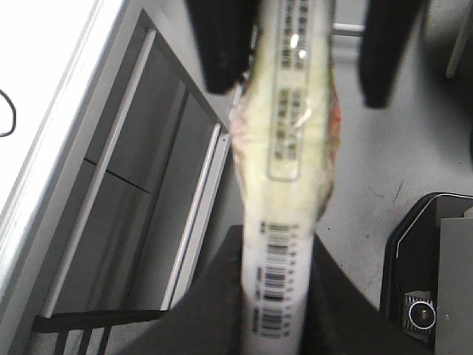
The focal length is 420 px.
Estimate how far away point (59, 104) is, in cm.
28.9
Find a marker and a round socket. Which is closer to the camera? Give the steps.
Marker: at (284, 120), depth ≈ 7.1 cm
Round socket: at (422, 312), depth ≈ 75.9 cm
Comparison: 7.1 < 75.9
Answer: marker
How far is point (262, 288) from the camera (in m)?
0.079
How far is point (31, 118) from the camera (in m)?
0.278
